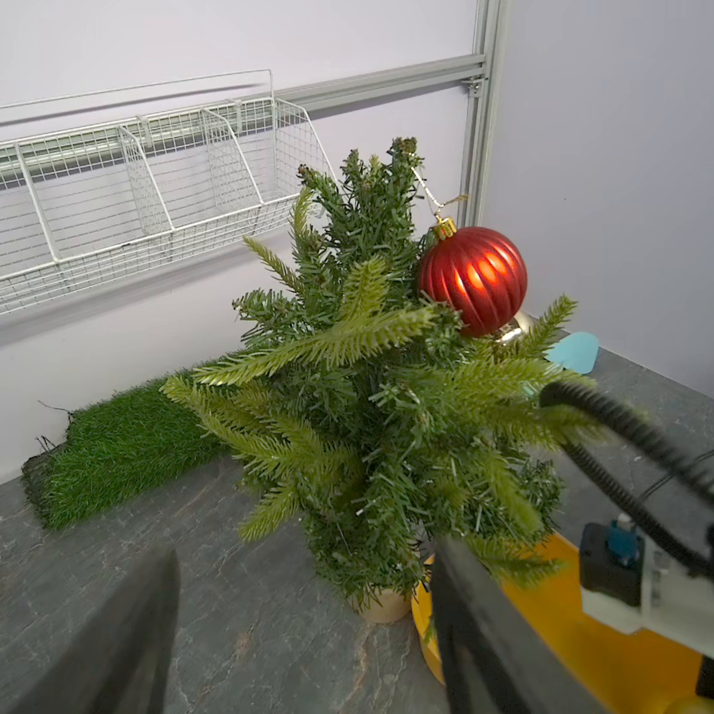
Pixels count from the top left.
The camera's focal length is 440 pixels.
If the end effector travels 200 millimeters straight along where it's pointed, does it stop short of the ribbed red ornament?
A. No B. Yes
A

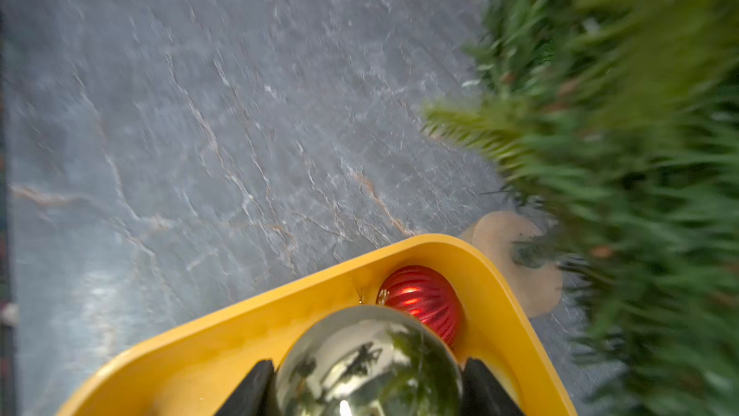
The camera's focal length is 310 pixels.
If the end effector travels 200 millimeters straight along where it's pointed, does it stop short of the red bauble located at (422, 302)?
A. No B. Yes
A

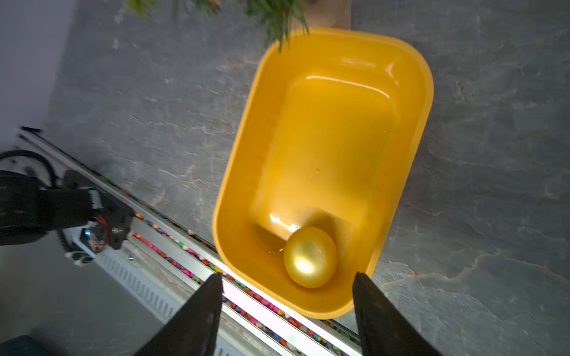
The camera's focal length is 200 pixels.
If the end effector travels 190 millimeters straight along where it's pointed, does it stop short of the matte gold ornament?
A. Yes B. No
B

